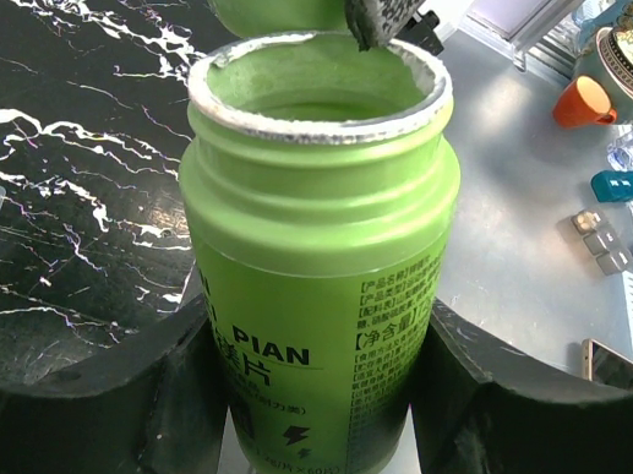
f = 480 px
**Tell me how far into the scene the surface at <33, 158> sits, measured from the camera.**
Roughly 35.8 centimeters.

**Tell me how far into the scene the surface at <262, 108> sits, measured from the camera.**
Roughly 9.5 centimeters.

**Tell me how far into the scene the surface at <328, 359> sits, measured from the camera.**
Roughly 8.8 centimeters.

